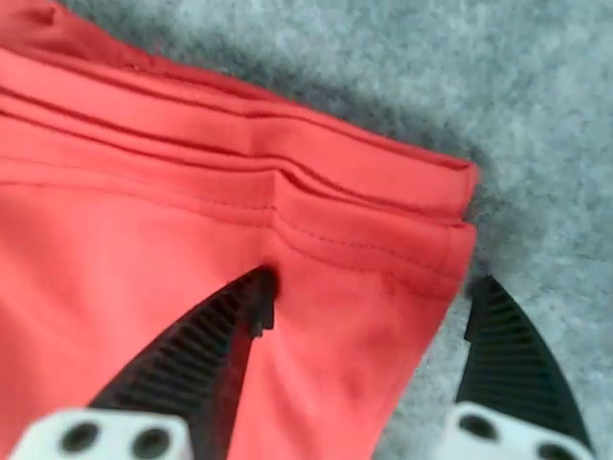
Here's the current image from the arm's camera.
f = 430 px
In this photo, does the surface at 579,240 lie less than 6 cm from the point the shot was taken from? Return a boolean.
false
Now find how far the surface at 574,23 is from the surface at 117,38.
10.8 cm
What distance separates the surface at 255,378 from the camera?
13.4 cm
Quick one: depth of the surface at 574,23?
9.1 cm
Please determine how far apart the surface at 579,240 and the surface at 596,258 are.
0.6 cm
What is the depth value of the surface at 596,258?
10.6 cm
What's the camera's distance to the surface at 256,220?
12.1 cm
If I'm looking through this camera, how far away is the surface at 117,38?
11.5 cm
